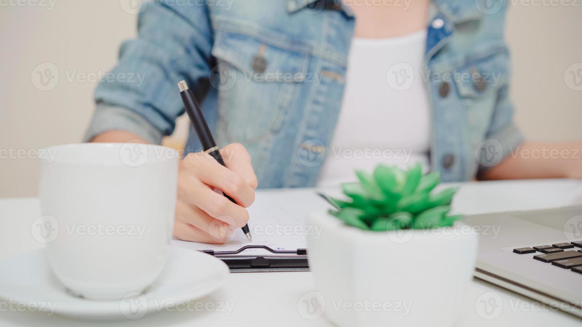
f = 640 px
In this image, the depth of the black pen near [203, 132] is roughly 18 in.
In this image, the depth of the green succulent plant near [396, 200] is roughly 13 in.
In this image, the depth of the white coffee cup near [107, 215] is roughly 13 in.
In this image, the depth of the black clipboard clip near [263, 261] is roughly 17 in.
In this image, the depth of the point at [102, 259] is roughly 13 in.
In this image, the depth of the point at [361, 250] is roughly 12 in.
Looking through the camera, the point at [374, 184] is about 13 in away.
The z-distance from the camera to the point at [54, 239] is 14 in.
